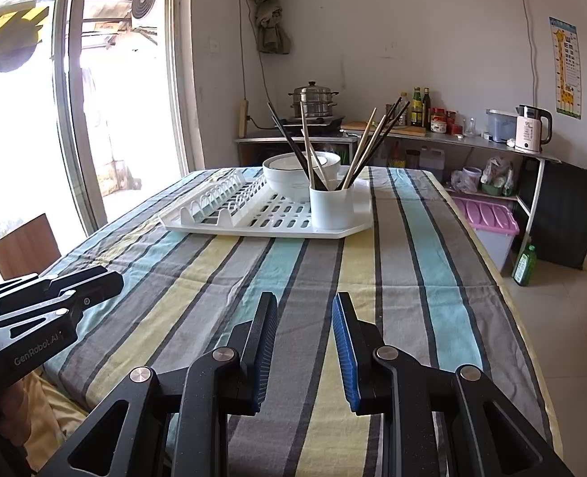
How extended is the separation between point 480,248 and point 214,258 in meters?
0.400

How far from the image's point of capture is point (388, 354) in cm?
7.6

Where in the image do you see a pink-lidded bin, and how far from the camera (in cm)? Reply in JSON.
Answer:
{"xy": [488, 218], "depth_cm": 122.7}

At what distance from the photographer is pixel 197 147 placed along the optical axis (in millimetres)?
1391

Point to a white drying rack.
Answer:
(214, 223)

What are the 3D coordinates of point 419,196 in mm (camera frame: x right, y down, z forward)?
(269, -90, 543)

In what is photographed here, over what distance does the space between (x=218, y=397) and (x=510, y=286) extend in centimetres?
167.2

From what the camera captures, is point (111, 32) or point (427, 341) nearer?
point (427, 341)

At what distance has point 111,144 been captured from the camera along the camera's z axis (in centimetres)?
294.3

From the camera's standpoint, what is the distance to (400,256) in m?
0.356

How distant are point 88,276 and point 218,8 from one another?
1.684 metres

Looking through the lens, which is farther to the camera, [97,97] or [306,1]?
[97,97]

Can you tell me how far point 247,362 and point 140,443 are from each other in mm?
42

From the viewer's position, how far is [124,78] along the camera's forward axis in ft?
7.602

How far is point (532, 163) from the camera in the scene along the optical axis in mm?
1147

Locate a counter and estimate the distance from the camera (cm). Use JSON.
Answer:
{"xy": [439, 138], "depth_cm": 117.5}

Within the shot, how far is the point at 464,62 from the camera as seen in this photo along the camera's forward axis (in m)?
1.196

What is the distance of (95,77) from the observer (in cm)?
199.3

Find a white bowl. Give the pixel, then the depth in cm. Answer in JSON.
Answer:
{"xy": [283, 175], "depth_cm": 48.7}

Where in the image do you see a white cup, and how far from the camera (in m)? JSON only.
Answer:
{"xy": [330, 208], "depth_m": 0.400}

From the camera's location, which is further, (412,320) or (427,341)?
(412,320)

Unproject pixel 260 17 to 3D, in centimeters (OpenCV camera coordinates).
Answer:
(-23.7, -148.4, 141.4)
